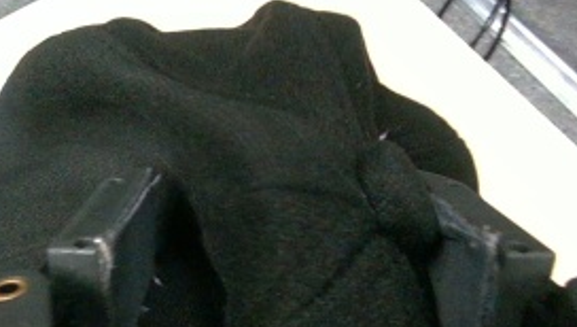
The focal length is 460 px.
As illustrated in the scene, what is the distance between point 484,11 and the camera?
4.355 ft

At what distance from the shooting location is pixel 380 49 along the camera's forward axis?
1.485 ft

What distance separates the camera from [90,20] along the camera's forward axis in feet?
1.438

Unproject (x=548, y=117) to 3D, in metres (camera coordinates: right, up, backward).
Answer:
(0.639, 0.112, -1.235)

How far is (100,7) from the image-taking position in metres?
0.446

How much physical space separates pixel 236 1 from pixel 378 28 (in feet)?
0.463

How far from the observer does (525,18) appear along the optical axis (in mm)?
1332

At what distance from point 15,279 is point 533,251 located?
0.081 metres

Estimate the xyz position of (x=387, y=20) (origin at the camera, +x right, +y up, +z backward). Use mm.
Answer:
(93, 138, -466)

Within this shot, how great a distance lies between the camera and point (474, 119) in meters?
0.431

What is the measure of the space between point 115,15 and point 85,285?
17.00 inches

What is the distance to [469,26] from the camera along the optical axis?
4.281ft

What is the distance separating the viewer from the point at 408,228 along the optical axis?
91 millimetres

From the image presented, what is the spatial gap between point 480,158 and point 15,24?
451mm

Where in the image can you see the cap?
[228,107]
